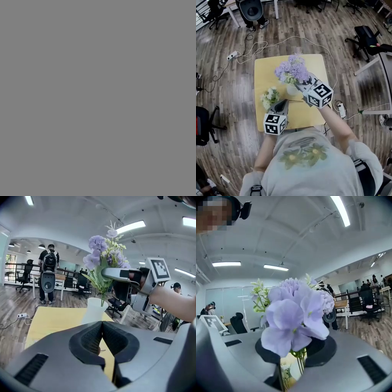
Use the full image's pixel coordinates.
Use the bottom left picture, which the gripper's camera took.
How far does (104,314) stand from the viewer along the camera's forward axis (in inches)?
24.55

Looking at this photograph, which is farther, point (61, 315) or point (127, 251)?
point (127, 251)

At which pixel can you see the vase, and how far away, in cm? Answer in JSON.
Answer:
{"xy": [93, 309], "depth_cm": 20.6}

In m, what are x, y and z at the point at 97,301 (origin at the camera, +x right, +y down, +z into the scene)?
(-0.001, 0.031, 0.249)

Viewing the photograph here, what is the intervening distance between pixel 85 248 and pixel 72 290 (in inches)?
93.43

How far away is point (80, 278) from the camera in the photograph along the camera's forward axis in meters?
2.64

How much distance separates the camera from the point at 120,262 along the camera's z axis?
0.15 m

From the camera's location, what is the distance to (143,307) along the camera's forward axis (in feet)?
0.41

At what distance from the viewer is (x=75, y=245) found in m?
2.31

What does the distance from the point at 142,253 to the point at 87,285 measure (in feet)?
14.11

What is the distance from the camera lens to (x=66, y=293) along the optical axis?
2565 millimetres

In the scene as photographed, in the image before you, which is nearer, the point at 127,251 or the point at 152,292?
the point at 152,292

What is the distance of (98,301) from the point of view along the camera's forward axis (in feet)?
0.81

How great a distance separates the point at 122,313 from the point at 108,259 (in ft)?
8.98

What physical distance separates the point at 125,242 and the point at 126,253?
1.31 meters

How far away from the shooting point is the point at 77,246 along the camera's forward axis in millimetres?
2370

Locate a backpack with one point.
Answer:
(49, 260)

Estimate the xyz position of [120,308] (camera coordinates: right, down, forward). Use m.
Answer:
(0.765, 0.503, 1.835)

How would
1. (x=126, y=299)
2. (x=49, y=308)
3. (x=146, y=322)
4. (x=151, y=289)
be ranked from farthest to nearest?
(x=146, y=322) → (x=49, y=308) → (x=126, y=299) → (x=151, y=289)
